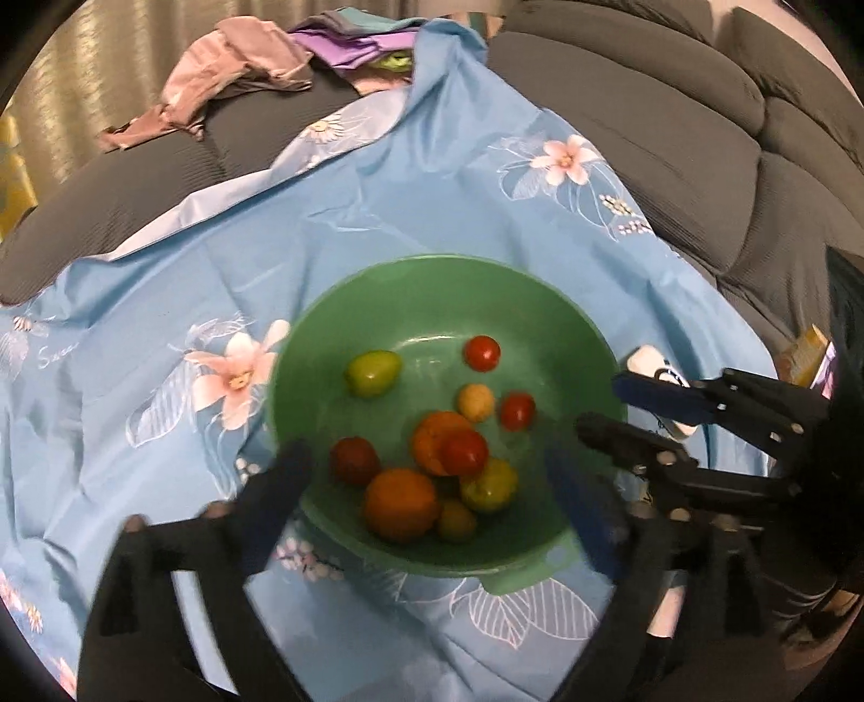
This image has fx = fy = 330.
Q1. Would the test x < width / 2 evaluate to true for the blue floral cloth at column 175, row 373?
A1. yes

Q2. If a spotlight crossed the photo starting at the right edge, would it light the blue floral cloth at column 175, row 373 before or after lighting the centre?
A2. after

